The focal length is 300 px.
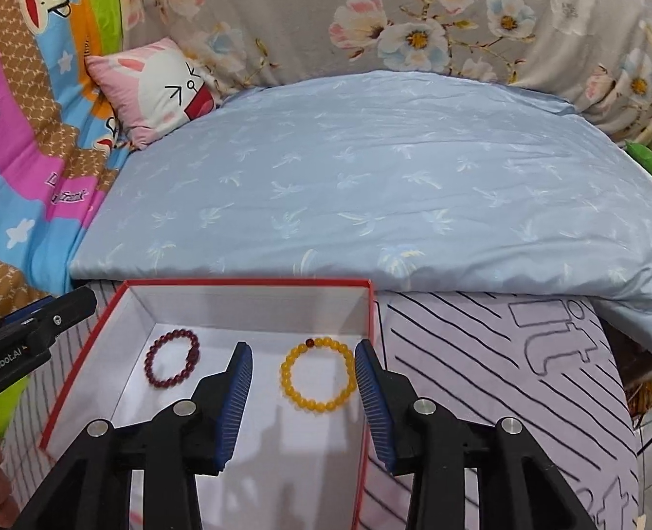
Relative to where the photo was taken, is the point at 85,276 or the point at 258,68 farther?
the point at 258,68

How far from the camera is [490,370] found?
0.21 m

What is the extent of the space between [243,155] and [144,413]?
1.410 ft

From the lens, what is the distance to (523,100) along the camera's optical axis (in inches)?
26.79

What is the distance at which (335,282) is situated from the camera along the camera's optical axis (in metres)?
0.21

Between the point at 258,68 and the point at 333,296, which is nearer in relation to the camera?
the point at 333,296

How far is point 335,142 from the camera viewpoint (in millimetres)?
482

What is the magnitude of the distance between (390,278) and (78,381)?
28.8cm

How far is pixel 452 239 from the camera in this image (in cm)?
27.6

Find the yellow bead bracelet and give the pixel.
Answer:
(318, 374)

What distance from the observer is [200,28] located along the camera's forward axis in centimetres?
69.5

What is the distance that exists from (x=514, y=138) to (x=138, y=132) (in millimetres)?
906

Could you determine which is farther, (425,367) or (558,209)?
(558,209)

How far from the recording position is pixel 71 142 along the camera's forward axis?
17.80 inches

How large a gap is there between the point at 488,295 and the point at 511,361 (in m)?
0.07

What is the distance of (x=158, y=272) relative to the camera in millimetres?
298

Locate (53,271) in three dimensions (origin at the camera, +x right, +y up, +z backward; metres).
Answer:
(-0.410, -0.005, -0.318)

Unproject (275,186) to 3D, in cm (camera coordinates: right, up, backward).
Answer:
(-6.6, 10.5, -38.9)
